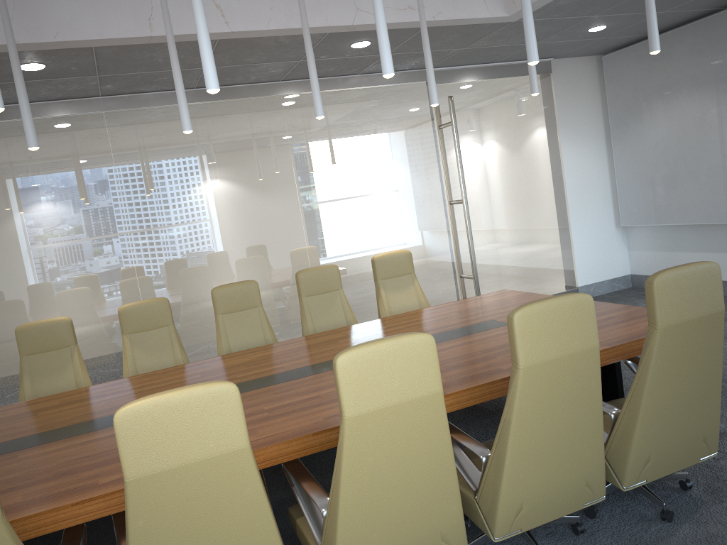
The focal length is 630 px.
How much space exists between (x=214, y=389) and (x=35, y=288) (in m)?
5.36

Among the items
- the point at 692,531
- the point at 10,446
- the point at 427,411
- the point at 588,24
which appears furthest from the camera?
the point at 588,24

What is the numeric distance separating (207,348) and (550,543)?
4.95m

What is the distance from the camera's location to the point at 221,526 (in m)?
2.35

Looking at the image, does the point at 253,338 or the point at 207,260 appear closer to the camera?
the point at 253,338

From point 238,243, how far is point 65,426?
388 cm

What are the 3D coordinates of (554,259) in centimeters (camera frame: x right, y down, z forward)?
(276, -19, 913)

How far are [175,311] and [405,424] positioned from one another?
5.24 meters

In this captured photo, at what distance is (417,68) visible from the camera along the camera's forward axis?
8059 mm

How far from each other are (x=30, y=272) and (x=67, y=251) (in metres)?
0.42

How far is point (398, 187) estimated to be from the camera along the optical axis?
26.8 feet

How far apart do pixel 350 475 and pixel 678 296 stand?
1.77 m

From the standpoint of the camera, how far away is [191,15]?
5.07 meters

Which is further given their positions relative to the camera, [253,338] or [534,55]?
[253,338]

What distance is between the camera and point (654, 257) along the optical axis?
30.0 feet

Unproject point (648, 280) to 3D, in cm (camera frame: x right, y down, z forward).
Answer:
(135, 4, 299)

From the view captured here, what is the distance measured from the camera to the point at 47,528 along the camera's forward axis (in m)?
2.63

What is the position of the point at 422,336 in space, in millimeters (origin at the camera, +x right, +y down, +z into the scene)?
(238, 255, 2527)

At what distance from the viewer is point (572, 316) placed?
278 centimetres

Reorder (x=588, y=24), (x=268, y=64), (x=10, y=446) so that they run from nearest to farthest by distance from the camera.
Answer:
1. (x=10, y=446)
2. (x=268, y=64)
3. (x=588, y=24)

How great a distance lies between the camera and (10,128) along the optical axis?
6.54m

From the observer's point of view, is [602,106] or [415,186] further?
[602,106]

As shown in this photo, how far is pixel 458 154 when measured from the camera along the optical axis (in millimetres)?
8218
